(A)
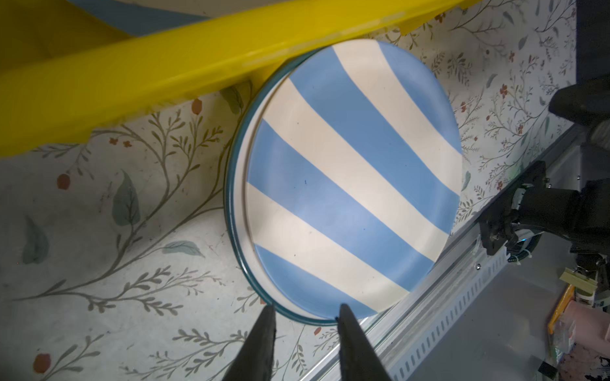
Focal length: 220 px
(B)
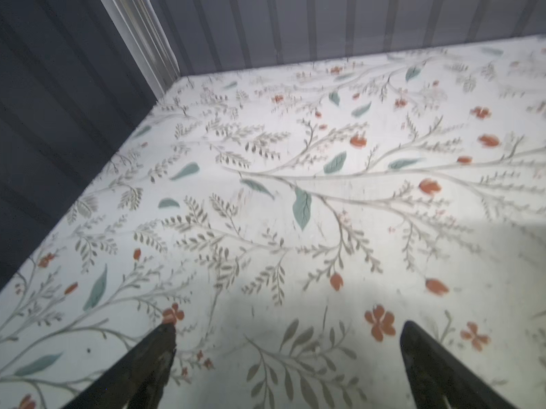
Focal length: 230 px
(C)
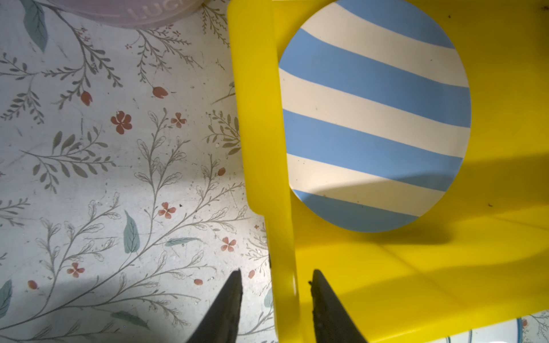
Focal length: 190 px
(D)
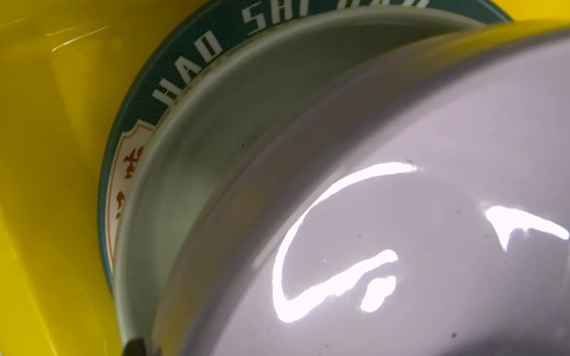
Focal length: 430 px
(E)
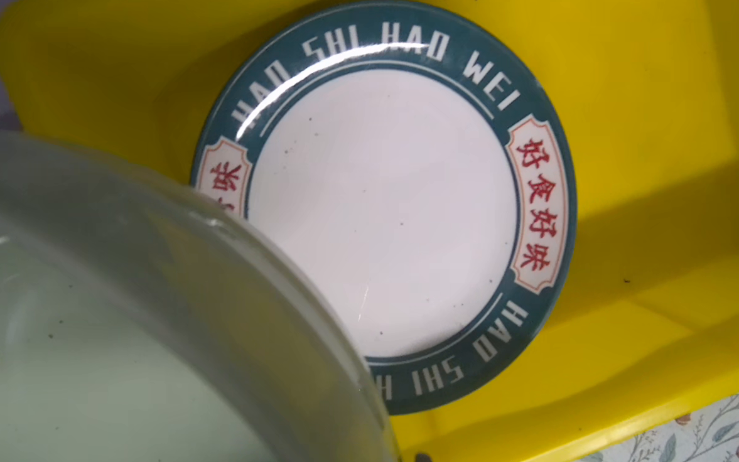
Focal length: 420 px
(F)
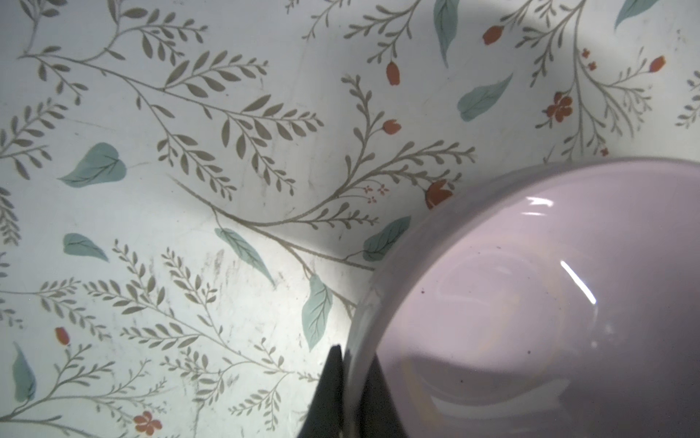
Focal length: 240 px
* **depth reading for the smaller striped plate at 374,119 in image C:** 17.9 centimetres
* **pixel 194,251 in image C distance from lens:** 17.8 centimetres
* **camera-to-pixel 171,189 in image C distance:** 17.2 centimetres
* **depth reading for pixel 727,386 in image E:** 18.6 centimetres
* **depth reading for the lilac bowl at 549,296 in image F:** 12.5 centimetres
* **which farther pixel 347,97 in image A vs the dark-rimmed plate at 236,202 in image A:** pixel 347,97 in image A
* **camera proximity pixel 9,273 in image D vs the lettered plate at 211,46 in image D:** pixel 9,273 in image D
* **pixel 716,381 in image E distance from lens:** 18.4 centimetres
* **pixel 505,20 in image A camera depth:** 29.5 centimetres
